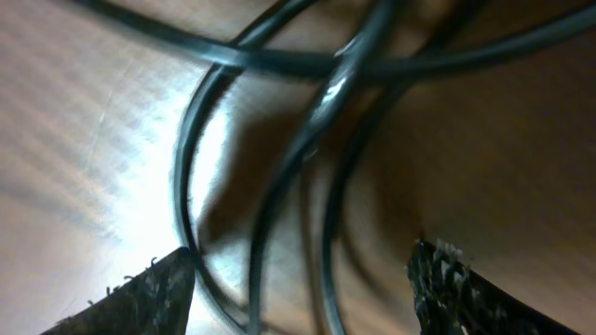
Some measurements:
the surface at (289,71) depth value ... 7.8 cm
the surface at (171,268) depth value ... 8.9 cm
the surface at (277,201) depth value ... 9.3 cm
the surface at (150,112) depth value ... 8.6 cm
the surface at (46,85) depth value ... 8.6 cm
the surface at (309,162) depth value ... 8.7 cm
